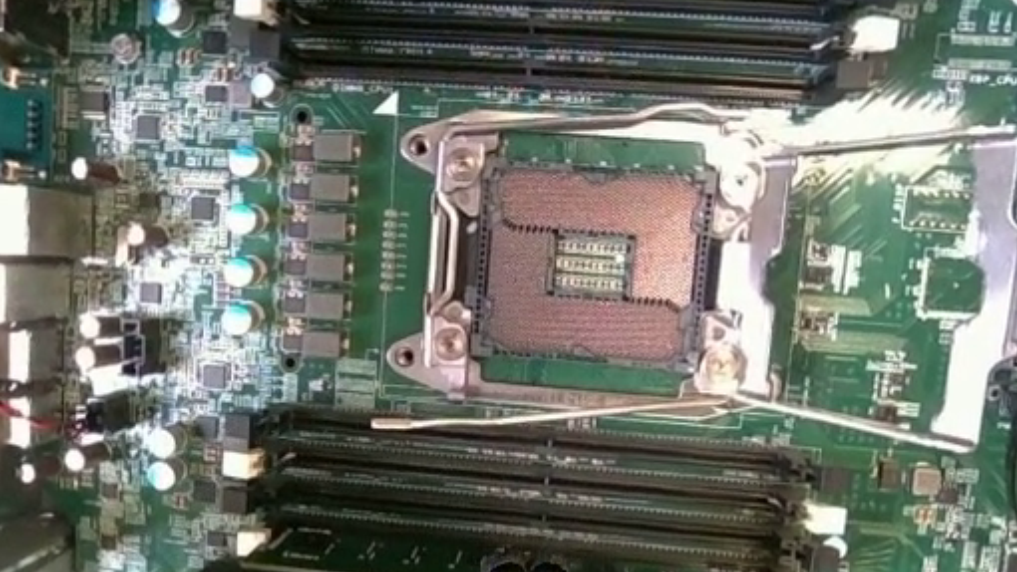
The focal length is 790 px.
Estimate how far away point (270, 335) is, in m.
0.22
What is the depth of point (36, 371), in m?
0.21
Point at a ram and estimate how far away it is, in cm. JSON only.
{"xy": [431, 561], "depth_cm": 20.1}
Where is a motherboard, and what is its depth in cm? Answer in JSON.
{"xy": [910, 289], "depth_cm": 19.9}
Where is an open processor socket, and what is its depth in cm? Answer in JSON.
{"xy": [581, 260], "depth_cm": 20.5}
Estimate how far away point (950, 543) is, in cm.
20.4
